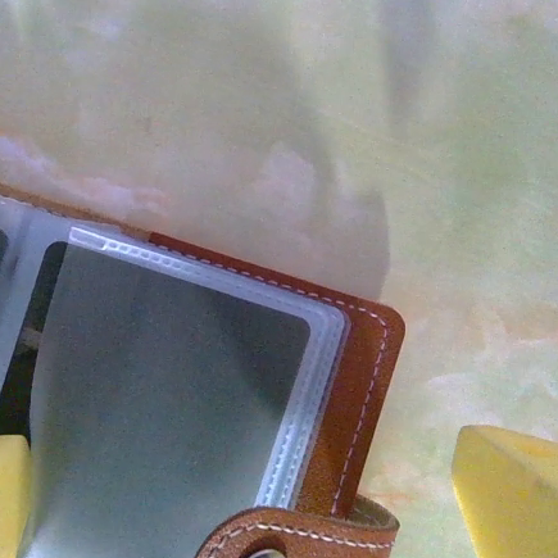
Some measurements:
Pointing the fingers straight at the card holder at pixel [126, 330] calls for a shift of 22 mm to the left and 21 mm up.
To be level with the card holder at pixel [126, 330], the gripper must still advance 10 mm.
